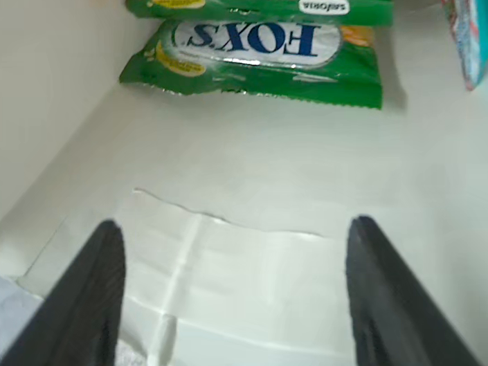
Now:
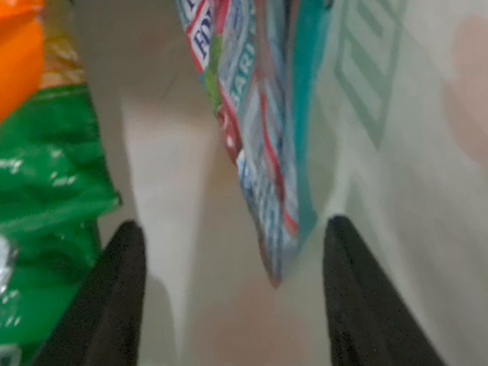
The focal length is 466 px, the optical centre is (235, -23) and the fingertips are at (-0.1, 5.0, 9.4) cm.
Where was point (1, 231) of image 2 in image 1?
[348, 0]
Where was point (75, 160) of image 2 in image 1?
out of view
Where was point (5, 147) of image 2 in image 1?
out of view
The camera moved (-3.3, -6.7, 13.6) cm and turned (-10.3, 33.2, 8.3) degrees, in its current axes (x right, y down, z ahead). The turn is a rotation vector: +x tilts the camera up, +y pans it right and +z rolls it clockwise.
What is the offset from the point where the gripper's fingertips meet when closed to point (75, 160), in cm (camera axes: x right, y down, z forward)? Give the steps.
In image 1: out of view, so can't triangulate
Depth ≈ 10.3 cm
Right of the camera ≈ -3.6 cm
Down from the camera ≈ 3.8 cm
Offset = (right, down, depth) − fingertips = (-3.6, 3.8, 10.3) − (-0.1, 5.0, 9.4) = (-3.5, -1.2, 0.9) cm
Would the fingertips close on that exact spot? maybe
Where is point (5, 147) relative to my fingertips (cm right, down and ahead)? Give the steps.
In image 1: out of view, so can't triangulate
Depth ≈ 9.9 cm
Right of the camera ≈ -4.9 cm
Down from the camera ≈ 3.4 cm
Offset = (right, down, depth) − fingertips = (-4.9, 3.4, 9.9) − (-0.1, 5.0, 9.4) = (-4.8, -1.6, 0.5) cm
Would the fingertips close on that exact spot? maybe
